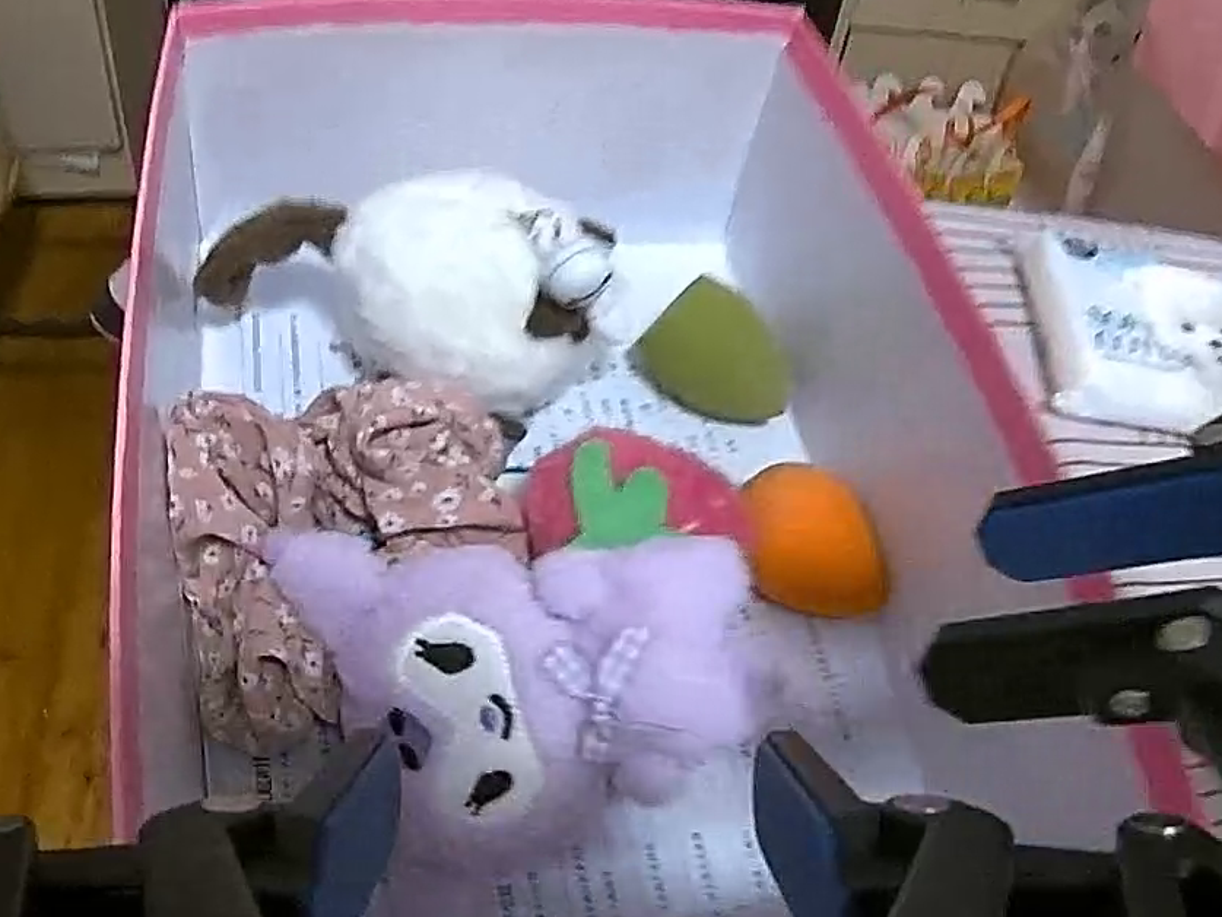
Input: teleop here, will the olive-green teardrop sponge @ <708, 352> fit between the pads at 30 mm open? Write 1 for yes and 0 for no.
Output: 0
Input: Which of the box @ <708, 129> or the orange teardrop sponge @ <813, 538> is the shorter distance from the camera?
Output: the orange teardrop sponge
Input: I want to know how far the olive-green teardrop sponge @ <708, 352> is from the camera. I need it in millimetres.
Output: 354 mm
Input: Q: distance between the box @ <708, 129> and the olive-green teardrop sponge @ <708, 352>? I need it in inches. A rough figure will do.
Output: 3 in
